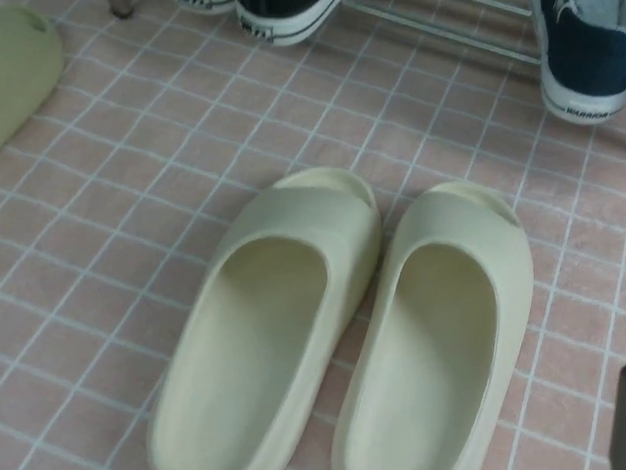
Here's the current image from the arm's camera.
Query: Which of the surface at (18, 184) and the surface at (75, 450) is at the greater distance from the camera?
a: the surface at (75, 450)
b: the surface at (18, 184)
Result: b
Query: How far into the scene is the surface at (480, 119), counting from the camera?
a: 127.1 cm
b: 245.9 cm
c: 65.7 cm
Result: c
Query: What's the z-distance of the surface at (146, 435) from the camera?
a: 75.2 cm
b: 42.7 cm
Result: b
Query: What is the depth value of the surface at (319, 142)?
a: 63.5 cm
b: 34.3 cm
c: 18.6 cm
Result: a
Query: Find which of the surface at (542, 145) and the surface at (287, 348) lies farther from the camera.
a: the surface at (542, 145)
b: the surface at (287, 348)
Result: a
